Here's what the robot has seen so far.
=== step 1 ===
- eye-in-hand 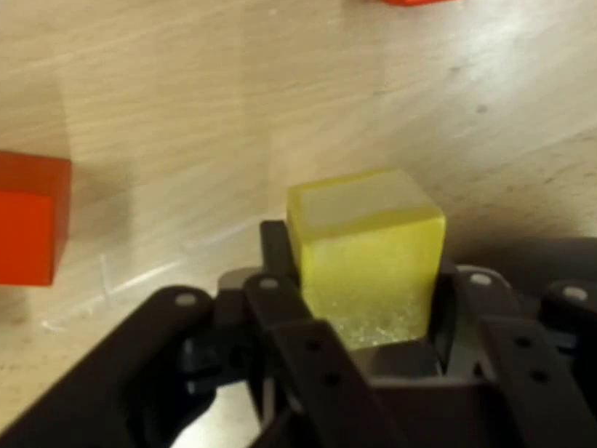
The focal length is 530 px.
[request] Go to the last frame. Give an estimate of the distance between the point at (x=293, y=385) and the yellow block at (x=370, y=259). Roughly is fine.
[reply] 5 cm.
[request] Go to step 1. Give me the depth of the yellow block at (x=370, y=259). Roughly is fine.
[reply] 13 cm.
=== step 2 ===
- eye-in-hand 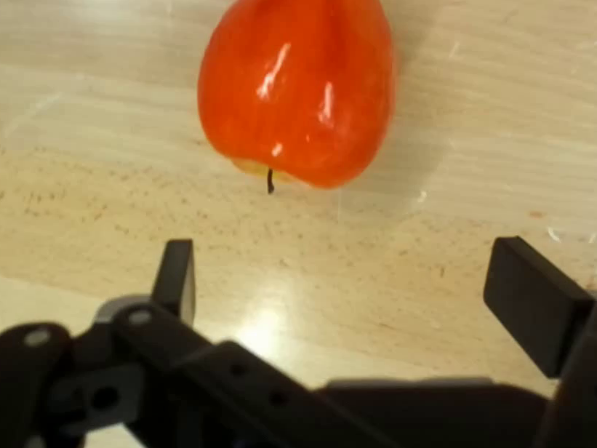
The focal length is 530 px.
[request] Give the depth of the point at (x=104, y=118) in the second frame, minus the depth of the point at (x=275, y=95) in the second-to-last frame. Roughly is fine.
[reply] 9 cm.
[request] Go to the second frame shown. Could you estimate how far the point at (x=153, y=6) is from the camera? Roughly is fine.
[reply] 25 cm.
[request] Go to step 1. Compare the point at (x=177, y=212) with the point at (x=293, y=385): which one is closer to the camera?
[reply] The point at (x=293, y=385).
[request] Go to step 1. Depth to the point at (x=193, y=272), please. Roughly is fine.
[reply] 21 cm.
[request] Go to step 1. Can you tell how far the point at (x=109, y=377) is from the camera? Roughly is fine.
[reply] 9 cm.
